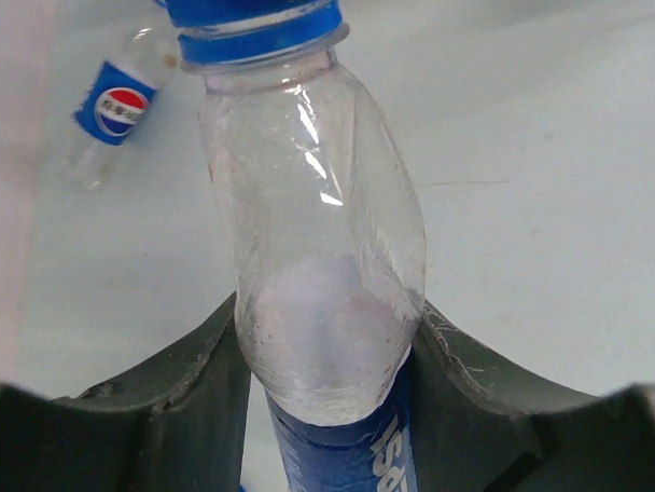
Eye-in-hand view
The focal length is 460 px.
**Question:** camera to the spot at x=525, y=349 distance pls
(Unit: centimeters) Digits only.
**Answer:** 30.3

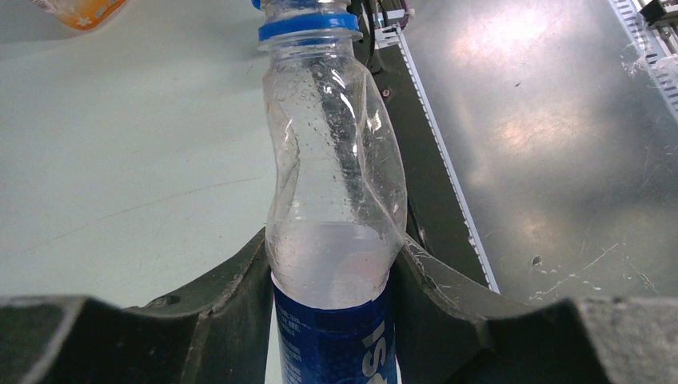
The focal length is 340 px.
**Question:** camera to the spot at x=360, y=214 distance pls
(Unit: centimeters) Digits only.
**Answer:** 9.6

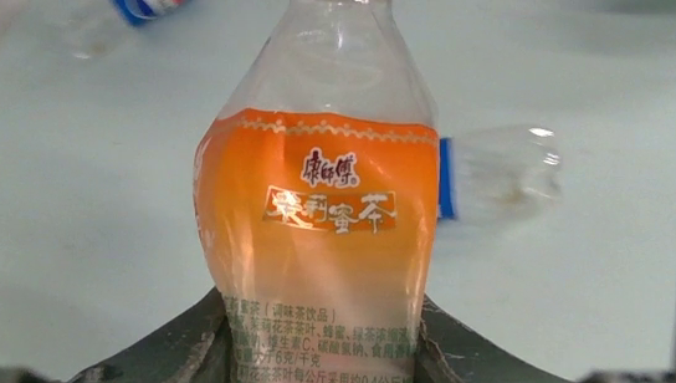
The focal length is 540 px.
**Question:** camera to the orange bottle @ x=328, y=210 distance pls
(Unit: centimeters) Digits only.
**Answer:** 9.3

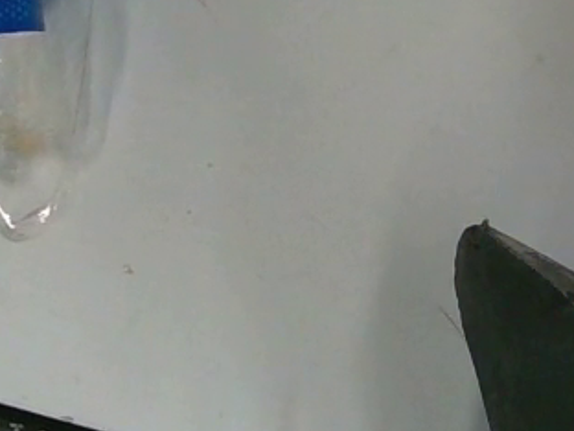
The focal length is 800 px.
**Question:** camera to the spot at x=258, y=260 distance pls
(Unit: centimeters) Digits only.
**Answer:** 29.1

